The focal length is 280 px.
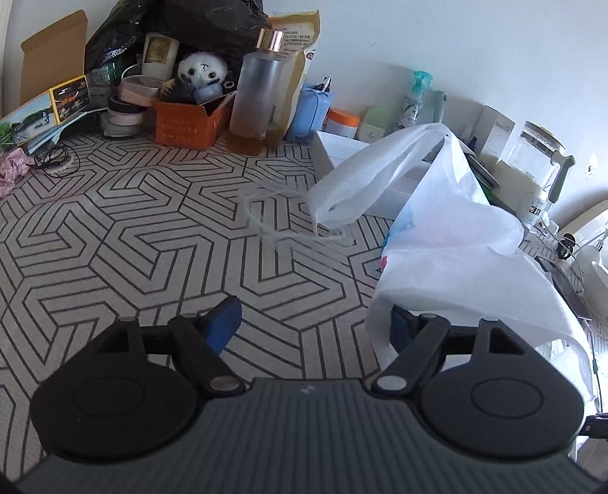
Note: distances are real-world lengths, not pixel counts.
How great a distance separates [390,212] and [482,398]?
316mm

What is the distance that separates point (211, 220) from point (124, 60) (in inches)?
14.15

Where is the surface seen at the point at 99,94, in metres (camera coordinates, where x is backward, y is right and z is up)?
(-0.319, -0.329, 0.224)

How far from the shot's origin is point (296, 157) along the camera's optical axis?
434mm

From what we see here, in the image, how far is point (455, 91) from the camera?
55.0 centimetres

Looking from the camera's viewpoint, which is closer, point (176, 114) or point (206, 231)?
point (206, 231)

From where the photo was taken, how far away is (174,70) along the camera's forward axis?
0.366 meters

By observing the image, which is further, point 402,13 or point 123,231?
point 402,13

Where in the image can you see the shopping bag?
[456,247]

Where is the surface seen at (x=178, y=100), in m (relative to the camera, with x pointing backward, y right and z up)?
(-0.325, -0.174, 0.182)

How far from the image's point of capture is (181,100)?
0.328 meters

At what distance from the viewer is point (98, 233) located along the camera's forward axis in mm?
199

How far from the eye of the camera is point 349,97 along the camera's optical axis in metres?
0.560

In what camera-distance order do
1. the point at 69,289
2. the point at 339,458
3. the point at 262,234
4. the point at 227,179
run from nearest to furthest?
the point at 339,458, the point at 69,289, the point at 262,234, the point at 227,179

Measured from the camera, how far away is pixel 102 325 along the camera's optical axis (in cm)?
14.2

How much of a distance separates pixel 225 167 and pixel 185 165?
5.2 centimetres

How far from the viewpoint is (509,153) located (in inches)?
23.01

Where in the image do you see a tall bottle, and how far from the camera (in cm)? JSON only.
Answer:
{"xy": [254, 87], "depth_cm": 34.4}

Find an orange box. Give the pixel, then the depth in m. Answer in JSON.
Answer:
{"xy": [189, 121], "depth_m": 0.340}

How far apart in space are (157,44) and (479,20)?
69.1 cm

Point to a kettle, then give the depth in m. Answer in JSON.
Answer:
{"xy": [532, 167], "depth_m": 0.500}
